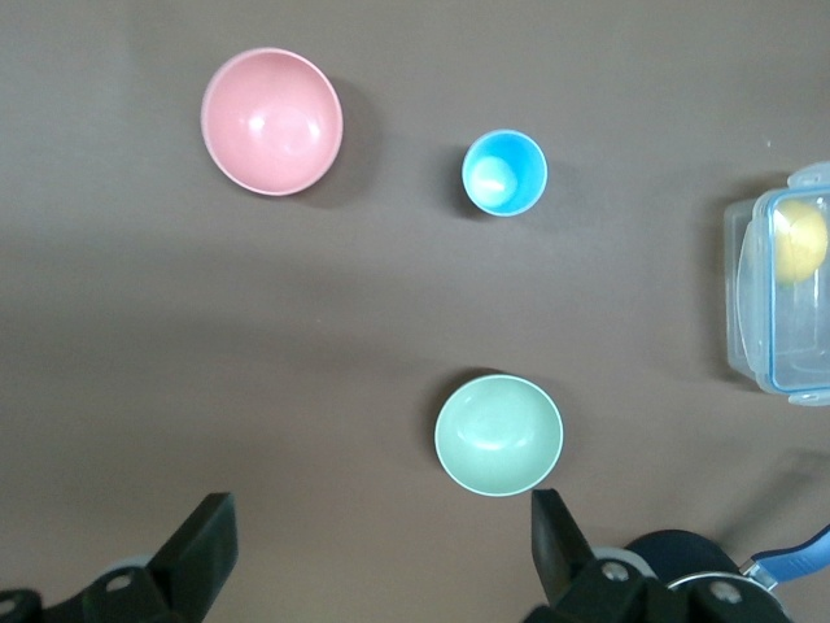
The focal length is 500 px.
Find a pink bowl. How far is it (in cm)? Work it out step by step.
Position in the image: (272, 113)
Opposite edges: (271, 48), (271, 195)
Size in pixels = 195 - 48 = 147 px
Real size ≈ 14.0 cm
Depth = focal length * real size / size in pixels = 500 * 14.0 / 147 = 47.6 cm
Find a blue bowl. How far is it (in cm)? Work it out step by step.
Position in the image: (506, 168)
Opposite edges: (504, 130), (504, 216)
Size in pixels = 216 - 130 = 86 px
Real size ≈ 8.1 cm
Depth = focal length * real size / size in pixels = 500 * 8.1 / 86 = 47.1 cm
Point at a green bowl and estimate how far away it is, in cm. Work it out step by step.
Position in the image: (499, 434)
Opposite edges: (443, 407), (554, 463)
Size in pixels = sqrt((554 - 443)^2 + (463 - 407)^2) = 124 px
Real size ≈ 13.8 cm
Depth = focal length * real size / size in pixels = 500 * 13.8 / 124 = 55.6 cm
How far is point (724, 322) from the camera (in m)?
0.556
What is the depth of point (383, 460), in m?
0.589
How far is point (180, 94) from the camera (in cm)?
52.6
